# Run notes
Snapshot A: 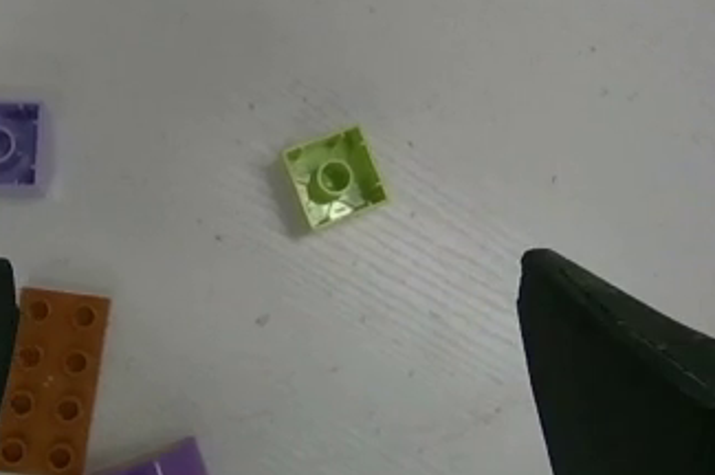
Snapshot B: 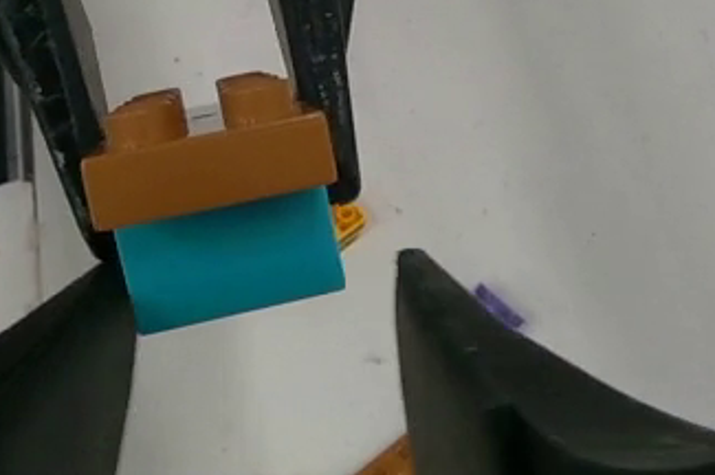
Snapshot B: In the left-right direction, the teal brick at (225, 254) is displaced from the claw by 0.5 cm to the left.
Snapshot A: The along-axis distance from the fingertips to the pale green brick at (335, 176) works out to 12.0 cm.
